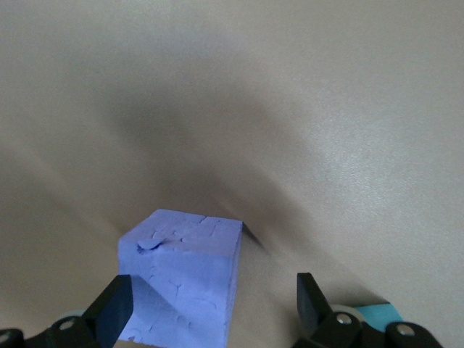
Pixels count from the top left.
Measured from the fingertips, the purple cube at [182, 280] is 1.3 inches away.
